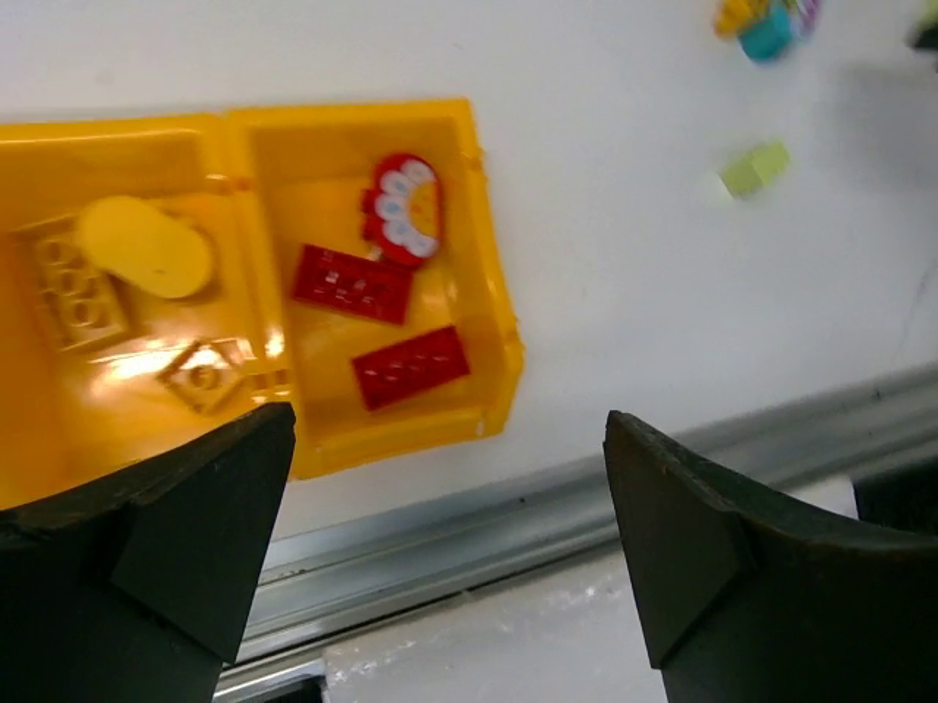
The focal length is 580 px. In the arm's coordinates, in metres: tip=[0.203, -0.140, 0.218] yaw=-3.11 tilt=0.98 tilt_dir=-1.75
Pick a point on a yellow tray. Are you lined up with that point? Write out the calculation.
Yellow tray: at (109, 394)
Where the gripper would land, going straight down: (365, 406)
Error right in the image ≈ -0.132 m
Error up in the image ≈ 0.005 m
Image right, in the arm's axes = (cos(yaw), sin(yaw)) = (cos(-3.11), sin(-3.11)) = (-1.000, -0.032)
Image up, in the arm's axes = (-sin(yaw), cos(yaw)) = (0.032, -1.000)
Move = error right × image right + error up × image up = -0.132 × (-1.000, -0.032) + 0.005 × (0.032, -1.000) = (0.132, -0.001) m
New position = tip + move = (0.203, -0.140) + (0.132, -0.001) = (0.335, -0.141) m
Distance to move = √(0.132² + (-0.001)²) = 0.132 m
Lined up (within 0.02 m)? 0.132 ≥ 0.02, so no
